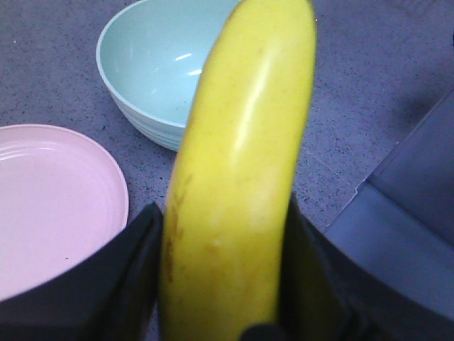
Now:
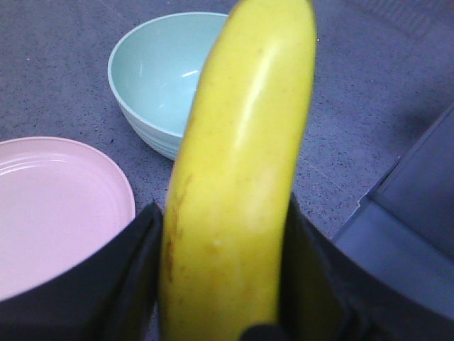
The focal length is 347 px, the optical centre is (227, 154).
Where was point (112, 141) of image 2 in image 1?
[104, 127]
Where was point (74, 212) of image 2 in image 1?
[65, 202]
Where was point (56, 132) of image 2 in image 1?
[45, 119]
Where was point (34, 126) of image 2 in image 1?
[23, 112]
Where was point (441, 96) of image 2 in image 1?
[442, 79]
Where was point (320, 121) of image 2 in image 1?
[318, 106]
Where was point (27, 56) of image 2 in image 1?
[13, 38]
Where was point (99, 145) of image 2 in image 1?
[91, 133]
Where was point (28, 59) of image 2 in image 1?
[14, 41]
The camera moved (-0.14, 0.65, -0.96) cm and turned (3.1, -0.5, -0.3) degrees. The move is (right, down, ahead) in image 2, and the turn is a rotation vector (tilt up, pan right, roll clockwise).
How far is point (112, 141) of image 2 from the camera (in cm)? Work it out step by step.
Match in image 1: (104, 127)
Lens distortion: small
Corrected for the turn = (104, 127) rotated by (-3.1, 0.5, 0.3) degrees = (108, 145)
Parallax in x = 108 - 112 = -4 px, too small to triangulate
Depth ~ 40.0 cm
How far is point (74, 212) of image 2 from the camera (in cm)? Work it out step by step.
Match in image 1: (65, 202)
Lens distortion: small
Corrected for the turn = (65, 202) rotated by (-3.1, 0.5, 0.3) degrees = (67, 220)
Parallax in y = 220 - 212 = 8 px, too small to triangulate
Depth ~ 33.4 cm
